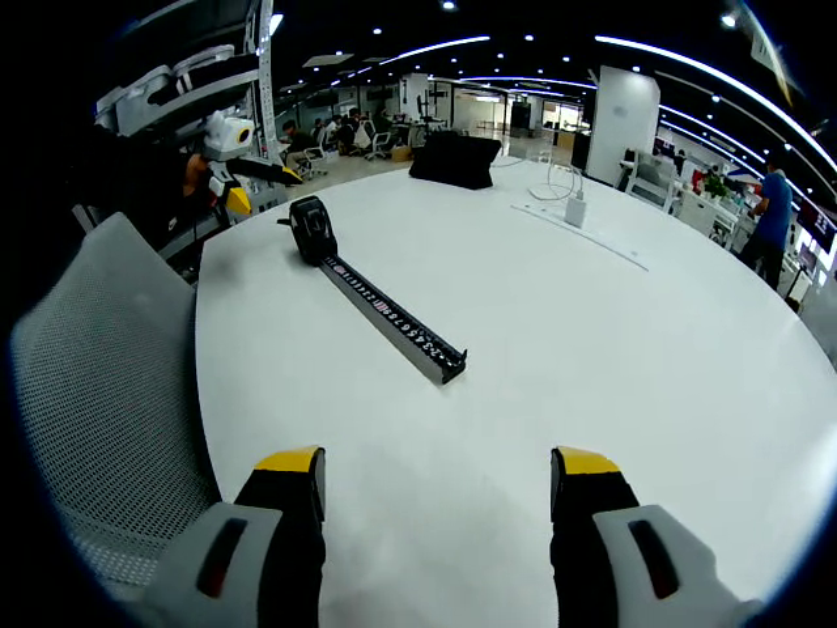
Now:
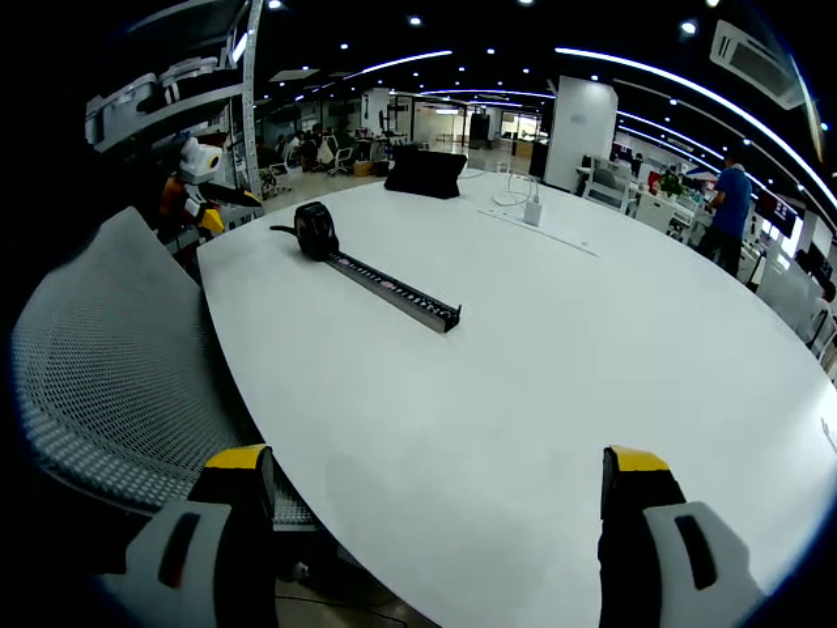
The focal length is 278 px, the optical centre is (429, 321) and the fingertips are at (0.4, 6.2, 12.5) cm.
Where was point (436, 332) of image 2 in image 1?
[432, 382]
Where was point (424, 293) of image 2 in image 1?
[423, 324]
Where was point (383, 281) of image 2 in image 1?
[377, 301]
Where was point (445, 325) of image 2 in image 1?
[444, 374]
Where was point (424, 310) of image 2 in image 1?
[420, 350]
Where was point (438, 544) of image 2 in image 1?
out of view
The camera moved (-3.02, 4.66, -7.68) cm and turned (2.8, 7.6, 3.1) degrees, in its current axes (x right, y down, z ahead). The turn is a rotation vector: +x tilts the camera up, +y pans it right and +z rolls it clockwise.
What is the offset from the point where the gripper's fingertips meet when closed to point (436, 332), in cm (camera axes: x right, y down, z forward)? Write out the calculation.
Same point in image 1: (432, 382)
Lens distortion: small
With the camera's turn undone = (432, 382) rotated by (-2.8, -7.6, -3.1) degrees = (399, 398)
Parallax in y = 398 − 332 = 66 px
Pixels from centre = 398 − 321 = 77 px
Depth = (focal length × move down − pixels from centre × move ahead) / parallax = (278 × 4.66 − 77 × (-7.68)) / 66 = (1295.48 − (-591.36)) / 66 = 1886.84 / 66 = 28.6 cm
Right of the camera = (x − centre x) × depth / focal length = (436 − 429) × 28.6 / 278 = 0.7 cm
Down from the camera = (y − centre y) × depth / focal length = (332 − 321) × 28.6 / 278 = 1.1 cm
Offset = (right, down, depth) − fingertips = (0.7, 1.1, 28.6) − (0.4, 6.2, 12.5) = (0.3, -5.1, 16.1) cm
Between the fingers? no
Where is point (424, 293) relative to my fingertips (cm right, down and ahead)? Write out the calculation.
Same point in image 1: (423, 324)
Lens distortion: small
With the camera's turn undone = (423, 324) rotated by (-2.8, -7.6, -3.1) degrees = (386, 339)
Parallax in y = 339 − 293 = 46 px
Pixels from centre = 339 − 321 = 18 px
Depth = (focal length × move down − pixels from centre × move ahead) / parallax = (278 × 4.66 − 18 × (-7.68)) / 46 = (1295.48 − (-138.24)) / 46 = 1433.72 / 46 = 31.2 cm
Right of the camera = (x − centre x) × depth / focal length = (424 − 429) × 31.2 / 278 = -0.6 cm
Down from the camera = (y − centre y) × depth / focal length = (293 − 321) × 31.2 / 278 = -3.1 cm
Offset = (right, down, depth) − fingertips = (-0.6, -3.1, 31.2) − (0.4, 6.2, 12.5) = (-1.0, -9.3, 18.7) cm
Between the fingers? no
